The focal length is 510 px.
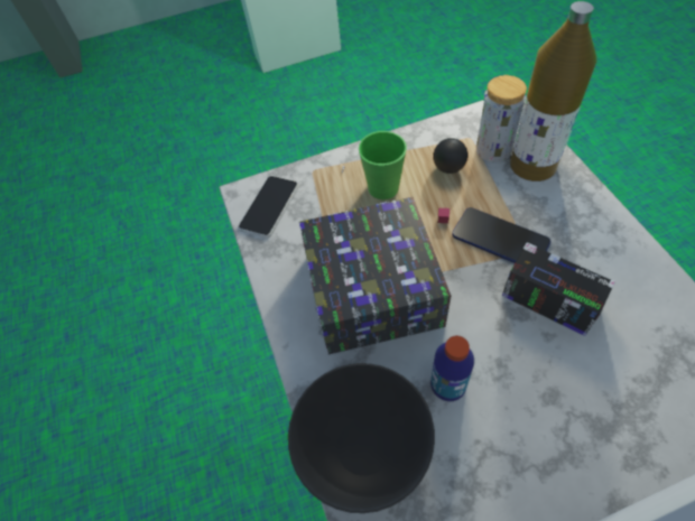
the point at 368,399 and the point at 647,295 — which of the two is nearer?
the point at 368,399

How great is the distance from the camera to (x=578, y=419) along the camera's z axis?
70.2cm

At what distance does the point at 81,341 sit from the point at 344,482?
1.364 m

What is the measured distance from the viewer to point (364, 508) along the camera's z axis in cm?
61.8

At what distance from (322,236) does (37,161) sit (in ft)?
6.511

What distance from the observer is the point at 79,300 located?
180.1 cm

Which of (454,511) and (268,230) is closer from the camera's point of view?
(454,511)

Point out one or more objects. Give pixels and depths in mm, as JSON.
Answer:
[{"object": "phone", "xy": [497, 234], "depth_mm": 878}, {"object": "box", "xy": [374, 275], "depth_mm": 744}, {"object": "bottle", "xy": [555, 96], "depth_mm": 795}, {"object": "jar", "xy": [500, 118], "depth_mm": 890}]

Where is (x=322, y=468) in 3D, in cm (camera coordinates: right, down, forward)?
(-3.3, 27.7, 67.6)

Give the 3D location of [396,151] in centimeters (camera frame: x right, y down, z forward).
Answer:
(8.9, -19.8, 92.5)

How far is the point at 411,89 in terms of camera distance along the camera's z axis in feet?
7.568

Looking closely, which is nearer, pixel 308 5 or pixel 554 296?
pixel 554 296

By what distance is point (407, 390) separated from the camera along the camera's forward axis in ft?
2.250

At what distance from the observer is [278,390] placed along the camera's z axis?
61.30 inches

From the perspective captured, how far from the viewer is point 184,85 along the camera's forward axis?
2.452 m

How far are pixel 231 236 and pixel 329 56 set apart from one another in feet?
3.728

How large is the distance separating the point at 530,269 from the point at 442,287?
0.480 ft

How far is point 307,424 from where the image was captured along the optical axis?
0.692 m
